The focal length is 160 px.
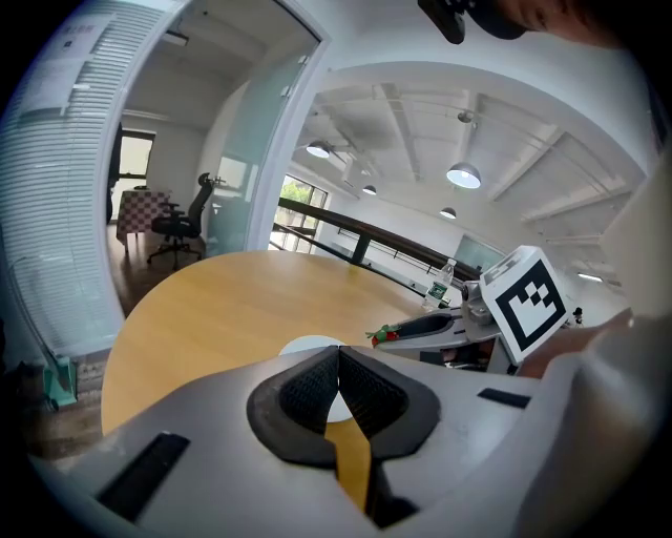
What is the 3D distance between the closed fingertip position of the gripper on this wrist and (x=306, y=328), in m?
0.226

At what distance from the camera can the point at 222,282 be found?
1.143 ft

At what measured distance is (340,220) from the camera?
0.956 m

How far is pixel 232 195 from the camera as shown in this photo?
109.1 centimetres

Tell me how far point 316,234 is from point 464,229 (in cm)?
570.8

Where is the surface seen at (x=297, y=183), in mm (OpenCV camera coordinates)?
(-1356, -2878, 4931)

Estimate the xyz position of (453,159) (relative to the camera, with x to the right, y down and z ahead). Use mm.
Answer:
(3094, -2920, 3191)

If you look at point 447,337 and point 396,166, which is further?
point 396,166

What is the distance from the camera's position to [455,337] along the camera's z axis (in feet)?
0.390

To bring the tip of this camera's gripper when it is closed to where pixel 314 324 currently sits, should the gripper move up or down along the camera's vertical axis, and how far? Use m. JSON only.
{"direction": "down", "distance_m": 0.070}

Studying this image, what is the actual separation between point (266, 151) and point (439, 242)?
6.179 metres

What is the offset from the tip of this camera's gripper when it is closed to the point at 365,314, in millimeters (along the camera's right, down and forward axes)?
(72, 80, 325)

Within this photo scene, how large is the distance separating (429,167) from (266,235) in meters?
5.412

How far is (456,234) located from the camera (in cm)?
497.0

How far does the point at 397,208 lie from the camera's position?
5.765m

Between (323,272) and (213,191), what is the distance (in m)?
1.630

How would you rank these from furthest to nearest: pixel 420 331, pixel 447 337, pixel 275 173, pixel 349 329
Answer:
pixel 275 173, pixel 349 329, pixel 420 331, pixel 447 337

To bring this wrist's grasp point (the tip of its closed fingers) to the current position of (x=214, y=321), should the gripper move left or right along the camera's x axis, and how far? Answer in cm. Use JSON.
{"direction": "left", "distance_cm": 23.2}

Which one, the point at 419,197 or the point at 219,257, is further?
the point at 419,197

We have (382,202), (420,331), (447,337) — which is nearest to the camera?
(447,337)

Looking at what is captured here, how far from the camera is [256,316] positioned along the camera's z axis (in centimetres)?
29.2

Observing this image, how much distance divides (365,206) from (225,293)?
671.1cm

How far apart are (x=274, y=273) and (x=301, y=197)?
5604 mm

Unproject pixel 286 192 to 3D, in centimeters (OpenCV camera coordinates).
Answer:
(-169.4, -247.6, 479.9)

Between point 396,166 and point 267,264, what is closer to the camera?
point 267,264

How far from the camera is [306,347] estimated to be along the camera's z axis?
0.837 ft

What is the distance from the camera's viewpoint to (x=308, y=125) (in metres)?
3.309
